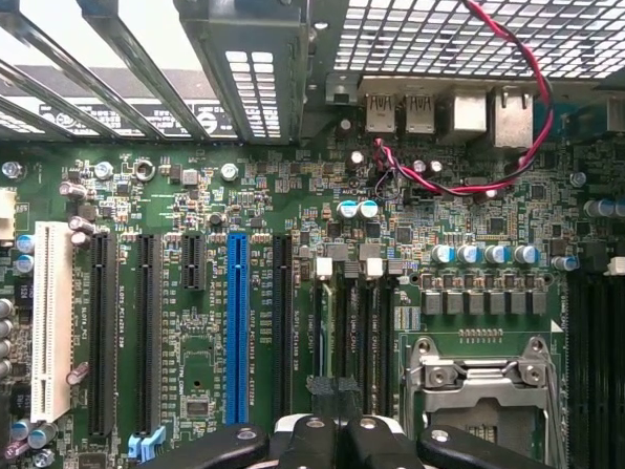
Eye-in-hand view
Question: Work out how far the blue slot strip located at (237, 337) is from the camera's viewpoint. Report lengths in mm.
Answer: It's roughly 188 mm from the lens.

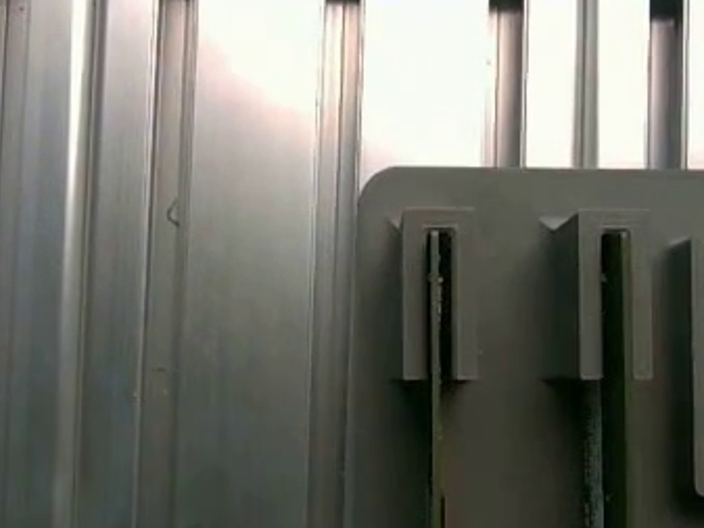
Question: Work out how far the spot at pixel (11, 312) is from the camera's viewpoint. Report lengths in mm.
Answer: It's roughly 198 mm from the lens.

